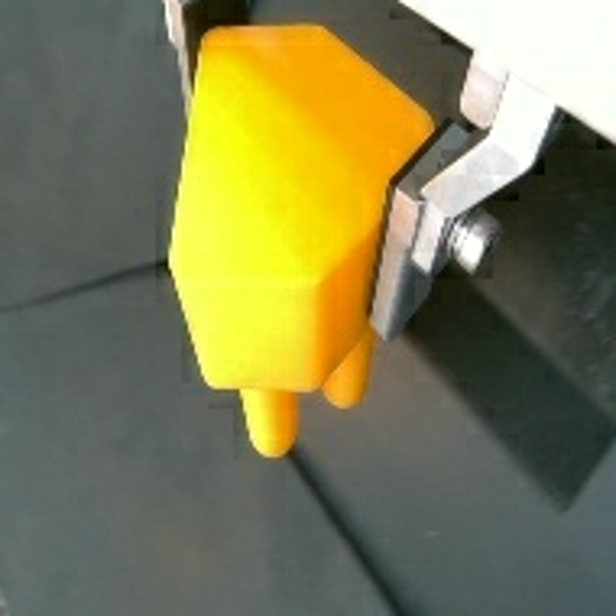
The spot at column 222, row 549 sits 33.3 cm from the camera.
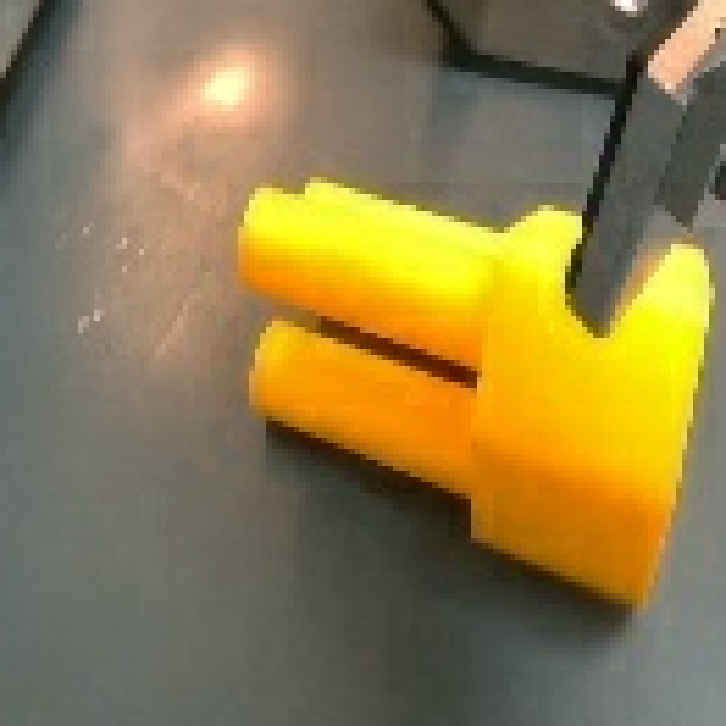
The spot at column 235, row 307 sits 24.6 cm from the camera.
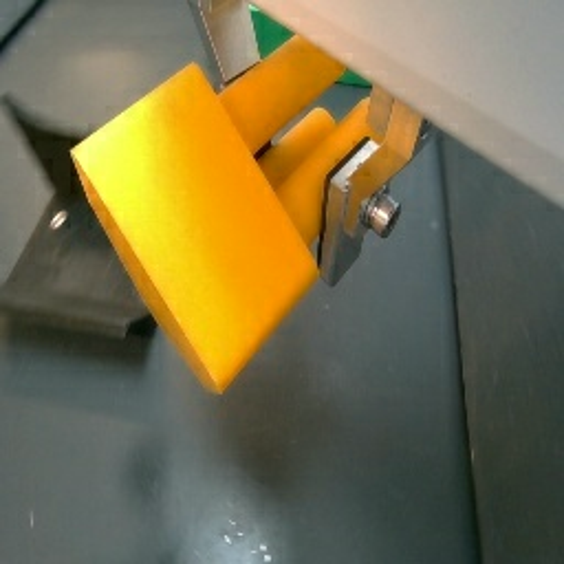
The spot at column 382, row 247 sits 26.6 cm from the camera.
